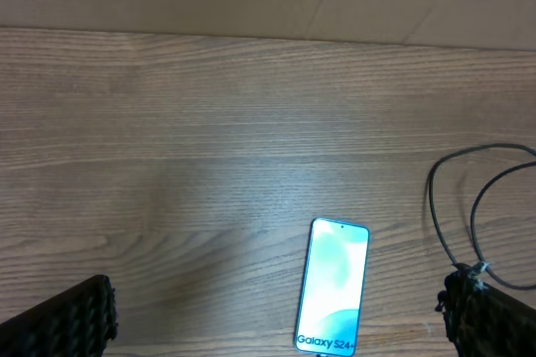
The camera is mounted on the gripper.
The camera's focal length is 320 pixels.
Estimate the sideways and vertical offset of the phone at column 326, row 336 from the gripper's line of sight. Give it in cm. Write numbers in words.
seven centimetres right, then twenty-six centimetres down
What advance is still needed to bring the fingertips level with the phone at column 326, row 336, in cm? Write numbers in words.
nineteen centimetres
